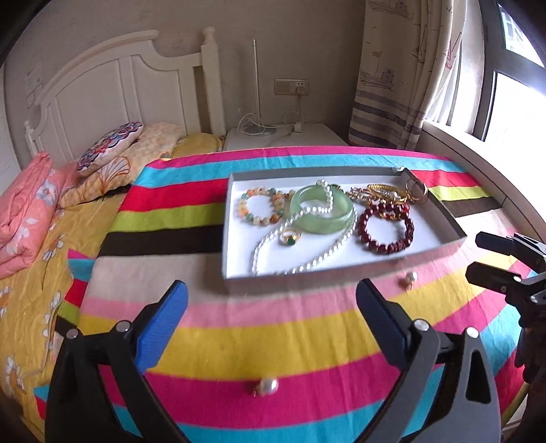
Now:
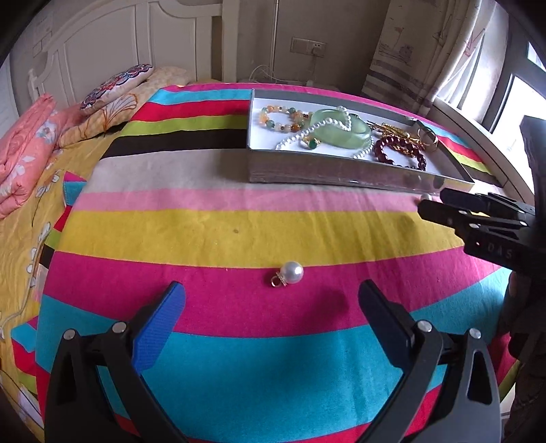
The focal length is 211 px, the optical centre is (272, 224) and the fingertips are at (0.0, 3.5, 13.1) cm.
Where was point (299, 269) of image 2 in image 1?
[275, 383]
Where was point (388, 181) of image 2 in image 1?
[369, 271]
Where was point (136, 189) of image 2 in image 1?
[133, 301]
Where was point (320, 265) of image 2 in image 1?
[294, 375]
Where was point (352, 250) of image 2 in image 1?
[326, 357]
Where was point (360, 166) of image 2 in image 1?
[336, 270]
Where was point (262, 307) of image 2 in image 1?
[247, 410]
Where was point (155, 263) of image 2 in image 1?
[160, 374]
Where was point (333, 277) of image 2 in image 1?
[307, 382]
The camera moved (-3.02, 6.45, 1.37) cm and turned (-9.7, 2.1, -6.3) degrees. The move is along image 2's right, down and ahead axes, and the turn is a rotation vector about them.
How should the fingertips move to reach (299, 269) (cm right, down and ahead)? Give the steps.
Match in image 1: (275, 383)
Lens distortion: too large to triangulate
Depth by eye: about 12.0 cm
Right of the camera = (x - centre x) * depth / focal length = (299 - 272) * 12.0 / 211 = 1.5 cm
Down from the camera = (y - centre y) * depth / focal length = (269 - 224) * 12.0 / 211 = 2.6 cm
From the fingertips = (right, down, depth) - fingertips = (1.5, 2.6, 12.0) - (0.0, 3.5, 13.1) = (1.5, -0.9, -1.1) cm
Between the fingers? maybe
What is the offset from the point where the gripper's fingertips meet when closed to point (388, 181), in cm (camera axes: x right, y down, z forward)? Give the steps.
Match in image 1: (369, 271)
Lens distortion: too large to triangulate
Depth by eye: about 17.5 cm
Right of the camera: about 11.0 cm
Down from the camera: about -4.0 cm
From the fingertips = (right, down, depth) - fingertips = (11.0, -4.0, 17.5) - (0.0, 3.5, 13.1) = (11.0, -7.5, 4.4) cm
Between the fingers? no
